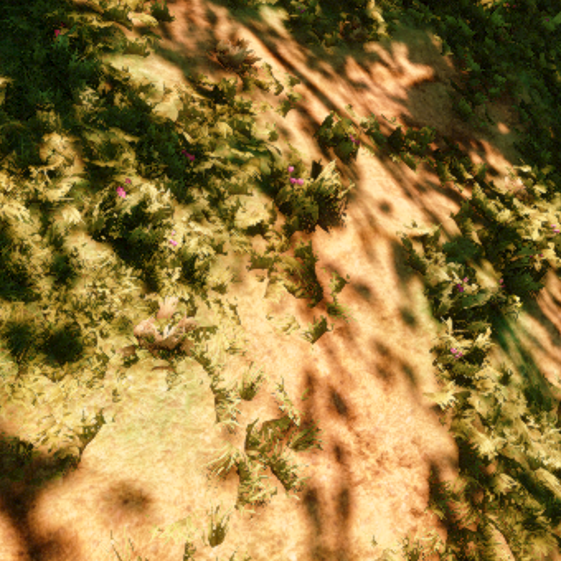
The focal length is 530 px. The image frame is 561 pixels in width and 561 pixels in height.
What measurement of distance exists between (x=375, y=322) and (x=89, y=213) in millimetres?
2531

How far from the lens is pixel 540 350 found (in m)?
5.45

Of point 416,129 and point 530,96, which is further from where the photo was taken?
point 530,96

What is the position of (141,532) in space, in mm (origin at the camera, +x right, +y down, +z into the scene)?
(-808, 1406, 3273)

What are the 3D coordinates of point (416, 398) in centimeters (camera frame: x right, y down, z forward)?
(109, 91, 449)

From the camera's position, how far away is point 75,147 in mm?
4175

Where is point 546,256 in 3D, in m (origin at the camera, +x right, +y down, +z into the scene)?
(3.10, -0.33, 6.27)

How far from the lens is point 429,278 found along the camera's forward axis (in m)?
5.23

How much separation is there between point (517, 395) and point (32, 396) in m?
3.97

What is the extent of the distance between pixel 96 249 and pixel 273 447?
6.18ft

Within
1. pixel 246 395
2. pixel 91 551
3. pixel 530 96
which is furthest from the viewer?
pixel 530 96

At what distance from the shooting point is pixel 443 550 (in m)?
3.95

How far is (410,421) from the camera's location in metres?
4.37

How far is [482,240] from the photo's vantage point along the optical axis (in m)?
5.89

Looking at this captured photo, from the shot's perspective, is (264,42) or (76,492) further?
(264,42)

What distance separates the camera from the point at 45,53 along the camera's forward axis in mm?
4267

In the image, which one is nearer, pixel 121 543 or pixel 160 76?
pixel 121 543

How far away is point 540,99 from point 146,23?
636cm

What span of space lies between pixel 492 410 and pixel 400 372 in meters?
0.90

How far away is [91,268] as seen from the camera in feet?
12.5

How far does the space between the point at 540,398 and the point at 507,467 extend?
90cm

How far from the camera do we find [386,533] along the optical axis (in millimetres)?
3918

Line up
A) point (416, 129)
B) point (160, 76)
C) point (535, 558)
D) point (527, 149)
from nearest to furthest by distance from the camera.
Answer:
point (535, 558)
point (160, 76)
point (416, 129)
point (527, 149)
